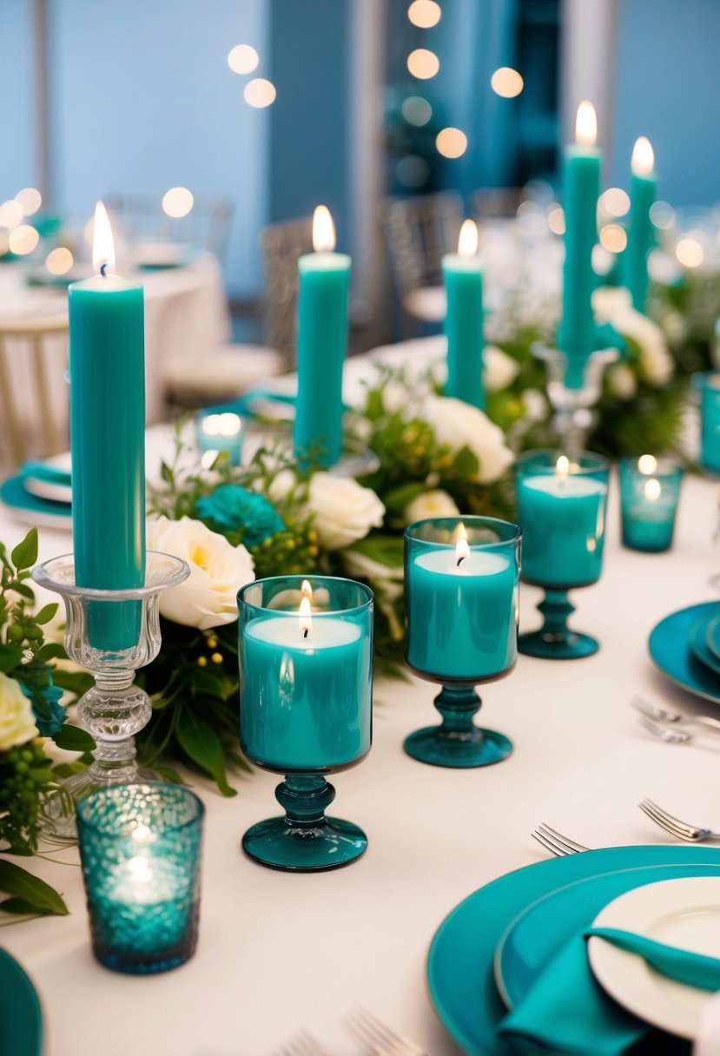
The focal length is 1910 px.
Input: Before I do anything, I need to know how wide the teal glass goblet candle holder @ (305,709) is. (Unit: inches) Just the number.
Output: 2.4
Input: Find the distance between the white rose @ (204,572) and the pillar candle in glass @ (107,438). (Unit: inches) Just the number.
Output: 5.1
Input: Is the breadth of the pillar candle in glass @ (107,438) smaller than 0.6 in?
Output: No.
Input: length the teal glass goblet candle holder @ (305,709) please
(Unit: inches) Just the number.
Output: 5.4
Input: Could you check which is nearer to the camera, the pillar candle in glass @ (107,438) or the teal carnation flower @ (241,513)?
Output: pillar candle in glass
Input: Could you estimate how far the teal glass goblet candle holder @ (305,709) is from the camera? (Unit: inches) Just the number.
Output: 35.2
Input: How much length does the pillar candle in glass @ (107,438) have? (Unit: inches) Just the number.
Output: 8.2
